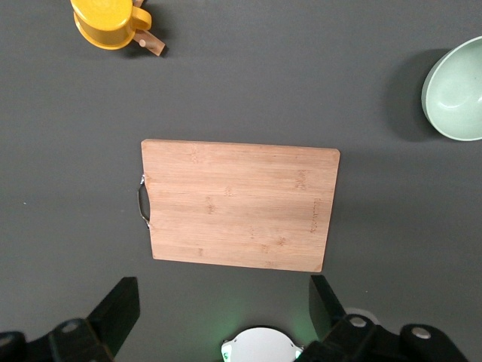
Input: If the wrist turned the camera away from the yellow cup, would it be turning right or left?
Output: right
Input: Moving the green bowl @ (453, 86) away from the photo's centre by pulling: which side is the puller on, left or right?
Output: right
